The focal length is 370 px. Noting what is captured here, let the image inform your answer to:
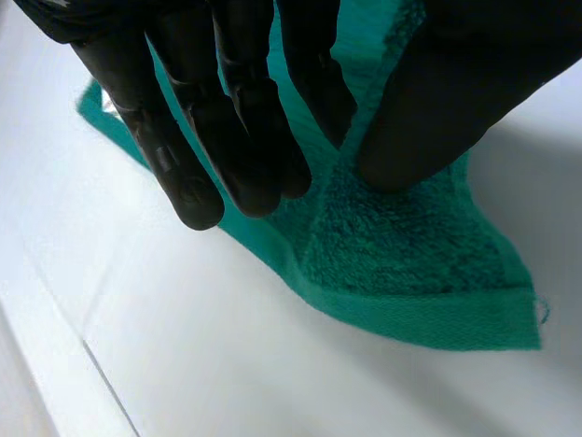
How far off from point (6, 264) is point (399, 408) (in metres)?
0.43

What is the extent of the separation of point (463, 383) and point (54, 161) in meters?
0.40

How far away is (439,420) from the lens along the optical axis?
147 mm

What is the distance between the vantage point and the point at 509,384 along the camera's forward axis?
0.14 meters

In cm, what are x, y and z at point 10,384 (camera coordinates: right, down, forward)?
(-26.1, 15.4, 33.7)

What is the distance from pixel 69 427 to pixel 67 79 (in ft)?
1.07

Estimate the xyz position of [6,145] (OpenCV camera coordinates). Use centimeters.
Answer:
(-36.1, -9.3, 46.3)

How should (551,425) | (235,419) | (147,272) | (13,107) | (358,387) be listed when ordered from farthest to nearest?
1. (13,107)
2. (147,272)
3. (235,419)
4. (358,387)
5. (551,425)

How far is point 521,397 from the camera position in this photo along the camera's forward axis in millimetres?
135

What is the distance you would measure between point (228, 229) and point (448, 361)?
132 mm

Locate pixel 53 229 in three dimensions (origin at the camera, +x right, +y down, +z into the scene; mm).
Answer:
(-224, 10, 344)

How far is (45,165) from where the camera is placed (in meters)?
0.38

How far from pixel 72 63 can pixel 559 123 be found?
427 mm

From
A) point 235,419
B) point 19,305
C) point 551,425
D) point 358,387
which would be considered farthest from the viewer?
point 19,305

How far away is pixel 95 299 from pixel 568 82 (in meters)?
0.32

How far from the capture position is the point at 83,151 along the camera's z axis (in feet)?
1.09

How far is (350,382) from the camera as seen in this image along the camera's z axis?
0.551 feet

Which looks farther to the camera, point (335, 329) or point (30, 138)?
point (30, 138)

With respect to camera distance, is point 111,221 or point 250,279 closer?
point 250,279

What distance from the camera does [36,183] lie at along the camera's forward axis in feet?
1.26

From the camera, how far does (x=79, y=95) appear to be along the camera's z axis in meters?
0.36

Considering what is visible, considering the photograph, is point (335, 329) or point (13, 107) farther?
point (13, 107)

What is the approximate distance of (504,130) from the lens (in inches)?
5.72
